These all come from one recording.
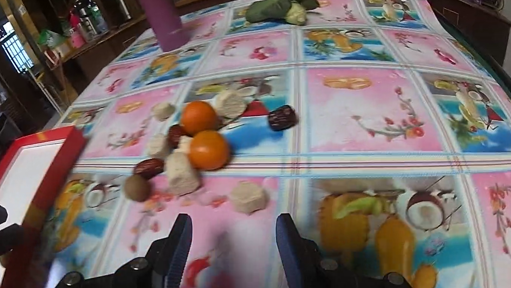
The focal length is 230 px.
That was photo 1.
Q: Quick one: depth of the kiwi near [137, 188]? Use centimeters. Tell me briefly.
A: Depth: 17.9 centimetres.
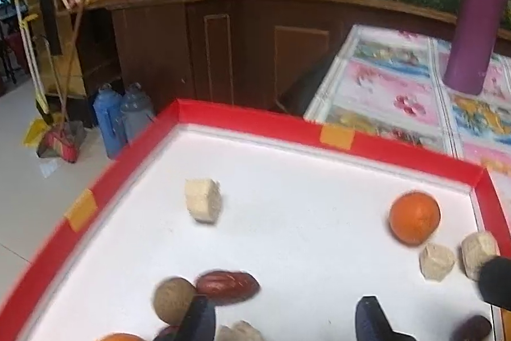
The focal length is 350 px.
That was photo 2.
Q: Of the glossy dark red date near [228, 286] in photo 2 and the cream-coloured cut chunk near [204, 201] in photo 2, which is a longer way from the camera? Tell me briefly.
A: That's the cream-coloured cut chunk.
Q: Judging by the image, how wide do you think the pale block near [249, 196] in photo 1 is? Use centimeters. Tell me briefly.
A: 2.6 centimetres, roughly.
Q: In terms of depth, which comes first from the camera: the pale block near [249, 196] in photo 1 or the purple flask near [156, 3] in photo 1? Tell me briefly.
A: Pretty sure it's the pale block.
